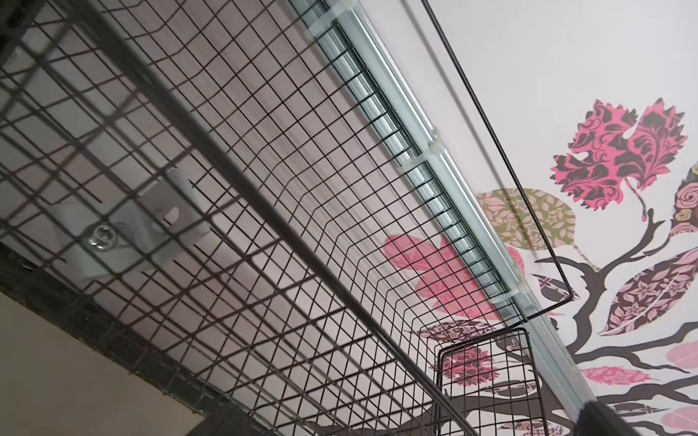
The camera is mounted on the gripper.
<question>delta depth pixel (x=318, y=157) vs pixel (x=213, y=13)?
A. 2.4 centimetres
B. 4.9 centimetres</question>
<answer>B.</answer>
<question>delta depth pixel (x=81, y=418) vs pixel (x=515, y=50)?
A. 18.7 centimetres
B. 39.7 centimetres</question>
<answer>A.</answer>
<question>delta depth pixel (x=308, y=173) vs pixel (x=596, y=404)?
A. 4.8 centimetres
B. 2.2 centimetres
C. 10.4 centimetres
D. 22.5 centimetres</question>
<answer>D.</answer>
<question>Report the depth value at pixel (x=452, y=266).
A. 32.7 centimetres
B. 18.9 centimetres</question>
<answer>A.</answer>
